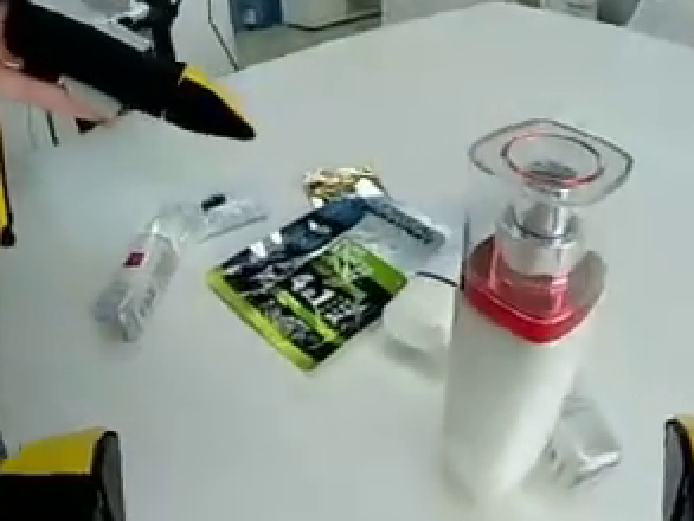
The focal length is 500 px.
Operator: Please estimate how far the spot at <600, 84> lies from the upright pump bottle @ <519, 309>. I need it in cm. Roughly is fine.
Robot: 60 centimeters
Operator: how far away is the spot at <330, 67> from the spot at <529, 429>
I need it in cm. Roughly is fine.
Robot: 63 centimeters
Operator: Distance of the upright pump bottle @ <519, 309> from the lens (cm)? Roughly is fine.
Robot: 13 centimeters
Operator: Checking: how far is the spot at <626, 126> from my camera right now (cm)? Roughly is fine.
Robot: 48 centimeters
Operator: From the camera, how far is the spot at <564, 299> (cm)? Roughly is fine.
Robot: 13 centimeters
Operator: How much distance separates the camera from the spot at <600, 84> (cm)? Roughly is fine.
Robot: 59 centimeters
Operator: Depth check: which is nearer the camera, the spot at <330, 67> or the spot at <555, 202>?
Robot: the spot at <555, 202>
